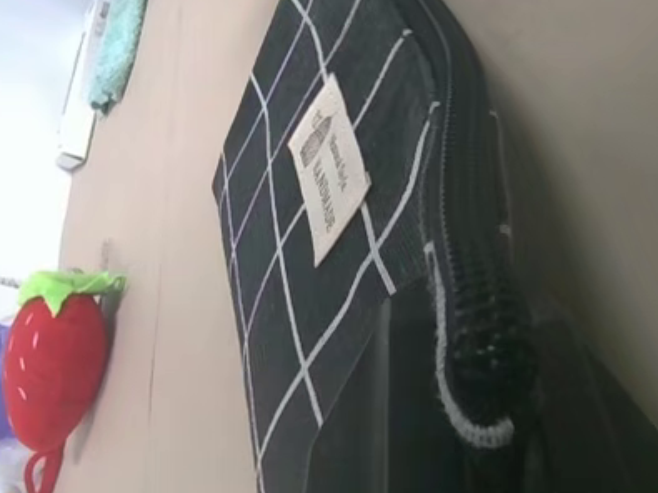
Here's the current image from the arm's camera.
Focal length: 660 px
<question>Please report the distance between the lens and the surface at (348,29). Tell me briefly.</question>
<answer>The surface at (348,29) lies at roughly 162 millimeters from the camera.</answer>
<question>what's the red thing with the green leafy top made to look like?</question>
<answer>a strawberry</answer>
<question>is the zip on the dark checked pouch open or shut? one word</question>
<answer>shut</answer>
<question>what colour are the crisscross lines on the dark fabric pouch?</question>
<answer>white</answer>
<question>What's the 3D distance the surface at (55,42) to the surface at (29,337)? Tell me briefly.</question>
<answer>From the surface at (55,42) to the surface at (29,337) it is 581 millimeters.</answer>
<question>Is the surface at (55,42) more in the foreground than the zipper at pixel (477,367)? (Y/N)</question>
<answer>N</answer>
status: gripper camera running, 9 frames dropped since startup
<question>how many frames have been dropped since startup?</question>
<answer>9 frames</answer>
